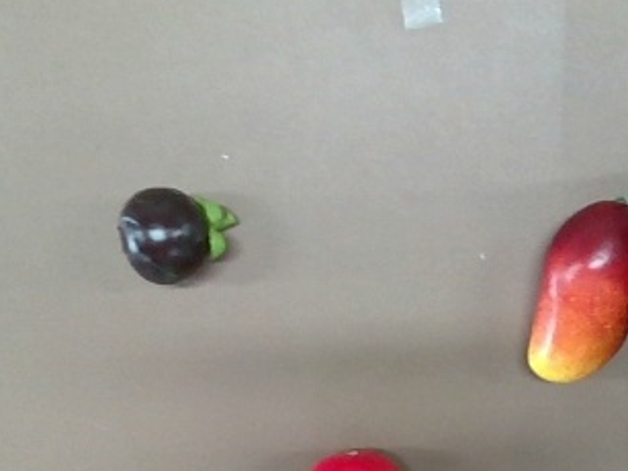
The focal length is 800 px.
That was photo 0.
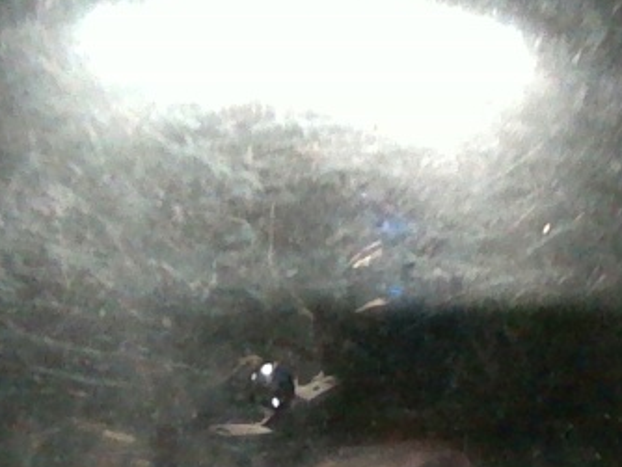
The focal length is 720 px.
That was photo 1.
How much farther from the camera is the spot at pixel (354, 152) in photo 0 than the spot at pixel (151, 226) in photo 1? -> 38.0cm
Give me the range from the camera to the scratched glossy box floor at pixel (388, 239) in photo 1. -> 15.2cm
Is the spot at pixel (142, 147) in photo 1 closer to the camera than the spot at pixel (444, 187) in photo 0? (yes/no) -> yes
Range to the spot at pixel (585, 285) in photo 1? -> 14.7cm
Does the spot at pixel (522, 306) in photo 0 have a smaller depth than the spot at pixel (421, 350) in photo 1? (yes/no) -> no
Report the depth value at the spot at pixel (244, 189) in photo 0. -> 55.1cm
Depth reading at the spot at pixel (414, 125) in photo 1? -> 15.0cm
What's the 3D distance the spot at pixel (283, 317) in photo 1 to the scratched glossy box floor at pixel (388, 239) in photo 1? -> 2.8cm
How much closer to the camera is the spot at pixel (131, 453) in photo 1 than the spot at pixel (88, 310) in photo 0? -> 41.3cm
